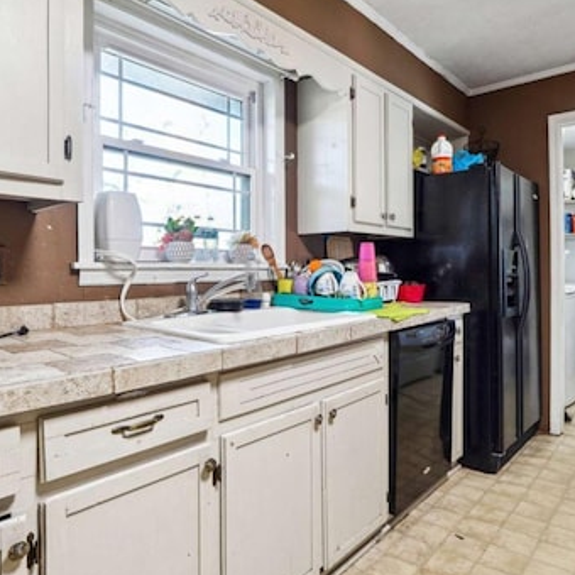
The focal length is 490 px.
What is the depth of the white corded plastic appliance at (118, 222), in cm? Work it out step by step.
Edges: (120, 190), (120, 259)
Actual span ≈ 24.0 cm
Span in the image = 259 - 190 = 69 px
Depth = focal length × actual span / span in the image = 490 × 24.0 / 69 = 170.4 cm
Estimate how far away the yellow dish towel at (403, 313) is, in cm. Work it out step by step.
Edges: (377, 309), (423, 314)
Actual span ≈ 19.3 cm
Span in the image = √((423 - 377)² + (314 - 309)²) = 46 px
Depth = focal length × actual span / span in the image = 490 × 19.3 / 46 = 205.6 cm
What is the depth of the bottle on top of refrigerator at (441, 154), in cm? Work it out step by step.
Edges: (441, 134), (441, 173)
Actual span ≈ 23.8 cm
Span in the image = 173 - 134 = 39 px
Depth = focal length × actual span / span in the image = 490 × 23.8 / 39 = 299.0 cm
